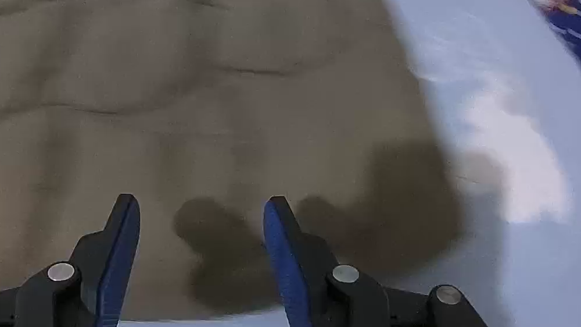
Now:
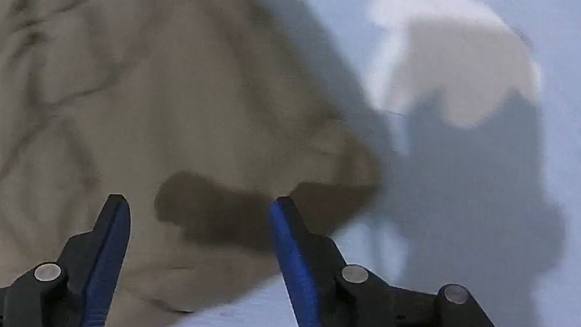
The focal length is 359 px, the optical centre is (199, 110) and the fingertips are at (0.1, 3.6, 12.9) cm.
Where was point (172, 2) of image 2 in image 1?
[354, 33]
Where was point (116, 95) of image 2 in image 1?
[290, 86]
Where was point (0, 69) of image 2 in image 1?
[160, 9]
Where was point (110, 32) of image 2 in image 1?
[295, 31]
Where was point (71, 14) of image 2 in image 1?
out of view
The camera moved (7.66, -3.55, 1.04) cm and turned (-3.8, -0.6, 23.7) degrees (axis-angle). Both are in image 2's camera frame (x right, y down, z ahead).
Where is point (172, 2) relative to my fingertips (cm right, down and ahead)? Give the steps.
Same point in image 1: (354, 33)
Lens distortion: too large to triangulate
Depth ≈ 18.0 cm
Right of the camera ≈ -1.4 cm
Down from the camera ≈ -5.6 cm
From the fingertips = (right, down, depth) - fingertips = (-1.4, -5.6, 18.0) - (0.1, 3.6, 12.9) = (-1.5, -9.2, 5.1) cm
Between the fingers? no
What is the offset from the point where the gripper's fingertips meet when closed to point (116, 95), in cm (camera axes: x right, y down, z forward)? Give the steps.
Same point in image 1: (290, 86)
Lens distortion: small
Corrected for the turn = (290, 86) rotated by (3.8, 0.6, -23.7) degrees = (272, 27)
Parallax in x = 272 - 116 = 156 px
Pixels from centre = 272 - 199 = 73 px
Depth = (focal length · move right - pixels from centre · move ahead) / parallax = (359 · 7.66 - 73 · 1.04) / 156 = (2749.94 - 75.92) / 156 = 2674.02 / 156 = 17.1 cm
Right of the camera = (x - centre x) · depth / focal length = (116 - 199) · 17.1 / 359 = -4.0 cm
Down from the camera = (y - centre y) · depth / focal length = (95 - 110) · 17.1 / 359 = -0.7 cm
From the fingertips = (right, down, depth) - fingertips = (-4.0, -0.7, 17.1) - (0.1, 3.6, 12.9) = (-4.1, -4.3, 4.2) cm
Between the fingers? no
